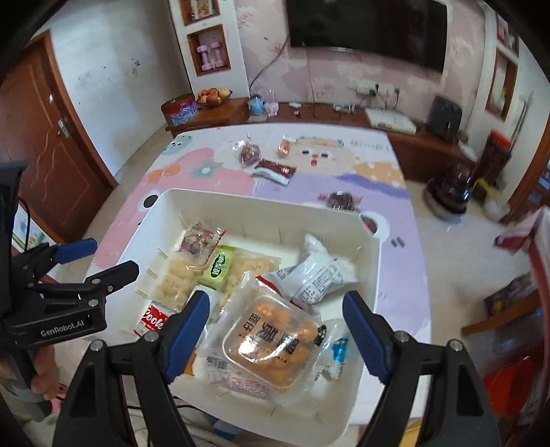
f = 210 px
Prompt: does the camera sit more than 480 cm from the spot at pixel (147,129)
A: Yes
B: No
Response: B

Prompt: does the camera sit more than 200 cm from the spot at pixel (371,98)
A: Yes
B: No
Response: B

Prompt: does the camera sit more than 91 cm from the spot at pixel (276,89)
A: Yes
B: No
Response: A

Prompt: does the camera sit more than 70 cm from the spot at pixel (249,61)
A: No
B: Yes
Response: B

Prompt: does the camera sit more than 50 cm from the spot at pixel (419,128)
A: No
B: Yes
Response: B

Prompt: does the camera sit more than 50 cm from the spot at pixel (245,204)
A: Yes
B: No
Response: B

Prompt: Distance from the spot at pixel (371,98) to the spot at pixel (419,128)?
A: 41.2 cm
B: 12.9 cm
C: 23.0 cm
Response: A

Prompt: The spot at pixel (239,395) is how far from the camera?
A: 20.1 cm
B: 31.9 cm
C: 12.7 cm
Response: A

